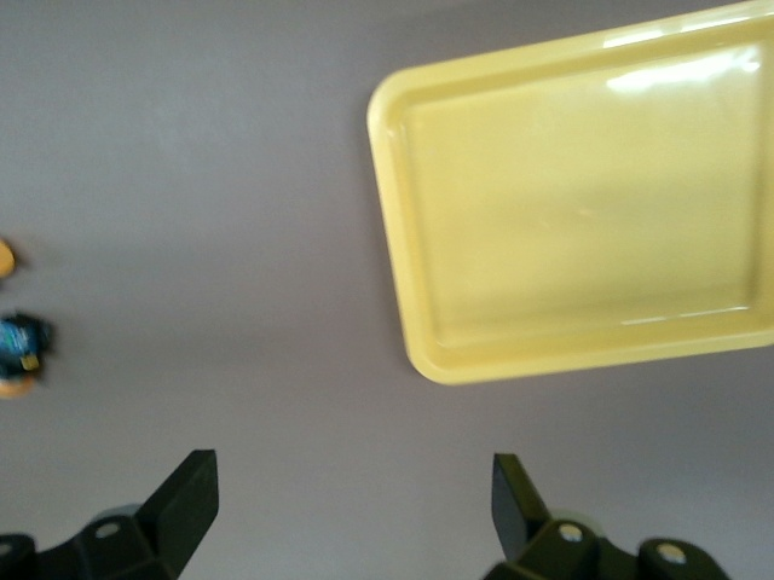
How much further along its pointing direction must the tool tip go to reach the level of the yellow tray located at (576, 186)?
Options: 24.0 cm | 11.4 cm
24.0 cm
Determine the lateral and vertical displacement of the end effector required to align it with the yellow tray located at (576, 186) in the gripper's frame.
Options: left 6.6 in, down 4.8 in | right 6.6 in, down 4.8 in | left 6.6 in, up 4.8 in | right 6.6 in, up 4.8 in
right 6.6 in, up 4.8 in
